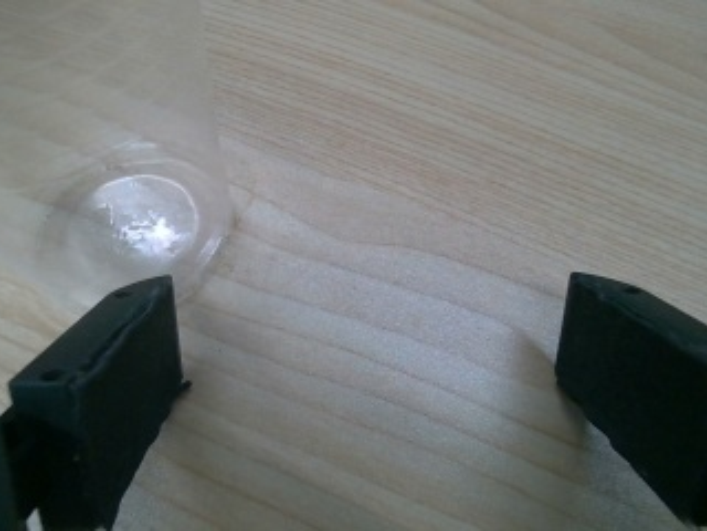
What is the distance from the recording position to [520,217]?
0.418ft

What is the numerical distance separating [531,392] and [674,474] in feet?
0.121

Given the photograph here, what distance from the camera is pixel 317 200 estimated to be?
4.98 inches

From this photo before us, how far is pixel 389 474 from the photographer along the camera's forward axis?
3.77 inches

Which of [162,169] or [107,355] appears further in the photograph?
[162,169]

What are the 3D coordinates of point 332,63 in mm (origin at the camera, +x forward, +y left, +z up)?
(152, 7, 64)

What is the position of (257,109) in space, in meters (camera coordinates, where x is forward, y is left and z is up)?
(0.141, 0.029, 0.046)

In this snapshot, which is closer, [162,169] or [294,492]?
[294,492]

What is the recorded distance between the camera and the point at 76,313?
107 mm

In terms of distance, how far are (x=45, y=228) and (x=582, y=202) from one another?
14.0 cm

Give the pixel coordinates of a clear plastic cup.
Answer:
[138, 215]

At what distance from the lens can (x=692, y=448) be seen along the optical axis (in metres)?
0.066

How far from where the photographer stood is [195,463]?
9.4cm

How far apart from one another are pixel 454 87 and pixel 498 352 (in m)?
0.084

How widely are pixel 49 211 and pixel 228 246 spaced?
0.049m

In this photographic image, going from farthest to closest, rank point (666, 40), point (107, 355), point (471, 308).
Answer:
point (666, 40) > point (471, 308) > point (107, 355)

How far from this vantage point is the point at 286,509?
9.2cm

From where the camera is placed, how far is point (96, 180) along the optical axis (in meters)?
0.125
